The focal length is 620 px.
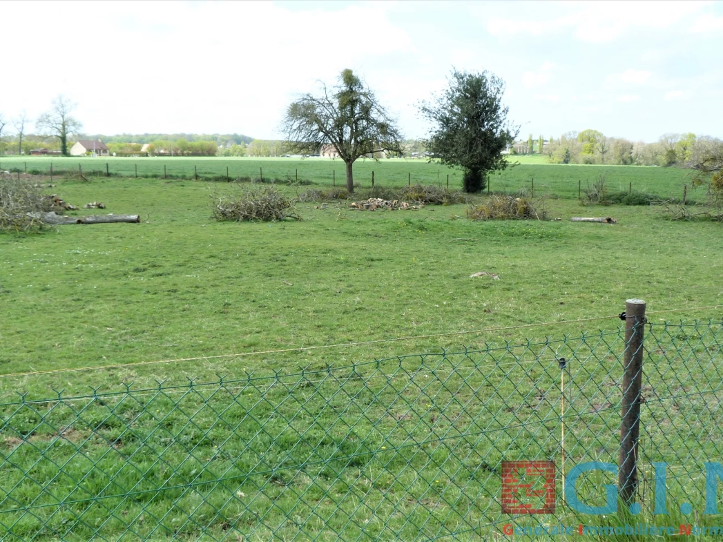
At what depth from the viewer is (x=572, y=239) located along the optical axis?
18981 millimetres

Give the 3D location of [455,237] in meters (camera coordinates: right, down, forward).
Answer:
(2.89, -1.02, 18.96)

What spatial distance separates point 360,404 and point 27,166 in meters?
63.6

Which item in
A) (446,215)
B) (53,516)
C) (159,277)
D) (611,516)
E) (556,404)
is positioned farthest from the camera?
(446,215)

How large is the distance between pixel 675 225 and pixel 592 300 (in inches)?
607

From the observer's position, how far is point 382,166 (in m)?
70.2

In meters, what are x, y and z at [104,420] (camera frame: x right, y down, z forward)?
(-2.31, 1.35, 5.60)

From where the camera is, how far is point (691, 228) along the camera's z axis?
894 inches

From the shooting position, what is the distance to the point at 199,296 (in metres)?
11.0

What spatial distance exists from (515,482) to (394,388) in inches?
70.6

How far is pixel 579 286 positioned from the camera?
38.7 ft

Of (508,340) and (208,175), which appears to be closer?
(508,340)

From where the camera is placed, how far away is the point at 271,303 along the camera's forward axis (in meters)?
10.6

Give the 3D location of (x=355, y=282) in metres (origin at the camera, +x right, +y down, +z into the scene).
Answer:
(-0.11, 0.23, 12.25)

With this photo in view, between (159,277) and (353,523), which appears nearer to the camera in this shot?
(353,523)

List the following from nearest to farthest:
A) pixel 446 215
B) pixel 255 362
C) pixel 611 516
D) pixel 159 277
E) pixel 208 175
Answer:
pixel 611 516 → pixel 255 362 → pixel 159 277 → pixel 446 215 → pixel 208 175

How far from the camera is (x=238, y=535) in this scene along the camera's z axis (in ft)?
12.8

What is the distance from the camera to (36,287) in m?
11.6

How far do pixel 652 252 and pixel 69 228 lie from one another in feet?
57.9

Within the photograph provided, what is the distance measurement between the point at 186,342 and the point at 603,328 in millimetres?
5827

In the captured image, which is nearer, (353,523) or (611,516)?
(611,516)

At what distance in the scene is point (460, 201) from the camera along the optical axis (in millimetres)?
32144

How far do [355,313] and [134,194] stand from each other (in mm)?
28894
